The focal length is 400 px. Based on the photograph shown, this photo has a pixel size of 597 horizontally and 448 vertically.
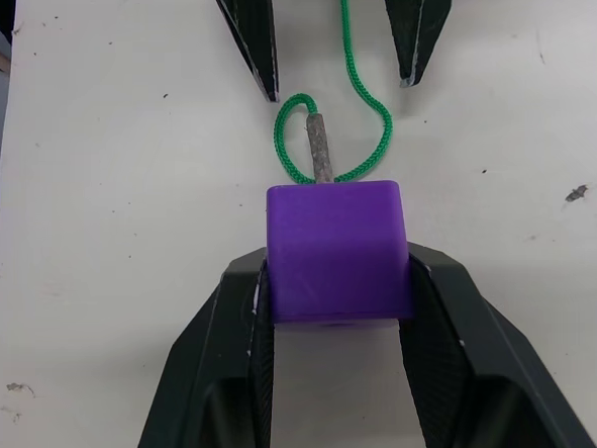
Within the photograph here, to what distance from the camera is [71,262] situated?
10.9 centimetres

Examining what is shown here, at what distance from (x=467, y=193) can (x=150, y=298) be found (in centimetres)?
9.3

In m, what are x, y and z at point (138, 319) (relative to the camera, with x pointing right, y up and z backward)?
(-0.042, -0.025, -0.104)

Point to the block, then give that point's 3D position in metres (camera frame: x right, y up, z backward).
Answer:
(337, 252), at (0.008, -0.006, -0.080)

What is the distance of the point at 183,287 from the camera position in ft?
0.348

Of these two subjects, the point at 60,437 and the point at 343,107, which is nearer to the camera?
the point at 60,437

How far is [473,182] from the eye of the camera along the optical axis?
11.3 cm

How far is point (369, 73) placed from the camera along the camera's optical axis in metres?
0.125

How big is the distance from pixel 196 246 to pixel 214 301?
4.1cm

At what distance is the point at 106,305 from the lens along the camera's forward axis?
0.345 ft

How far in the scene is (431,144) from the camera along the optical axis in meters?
0.117

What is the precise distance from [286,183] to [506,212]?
0.205 ft

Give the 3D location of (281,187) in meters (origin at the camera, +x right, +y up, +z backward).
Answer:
(-0.004, 0.008, -0.085)

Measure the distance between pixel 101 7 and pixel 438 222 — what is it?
0.137m

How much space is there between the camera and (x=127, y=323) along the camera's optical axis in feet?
0.340

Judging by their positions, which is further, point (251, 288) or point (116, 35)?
point (116, 35)

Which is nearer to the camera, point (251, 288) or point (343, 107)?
point (251, 288)

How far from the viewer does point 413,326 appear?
7.8 centimetres
